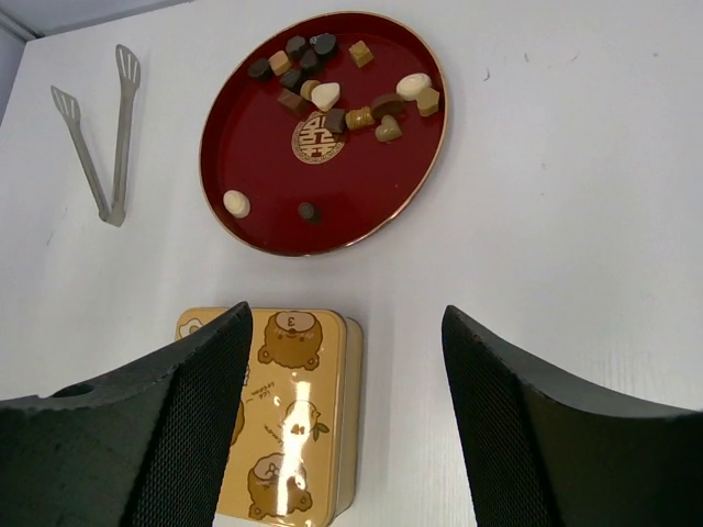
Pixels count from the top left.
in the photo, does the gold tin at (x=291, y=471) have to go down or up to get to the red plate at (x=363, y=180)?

Up

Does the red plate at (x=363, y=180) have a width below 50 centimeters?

Yes

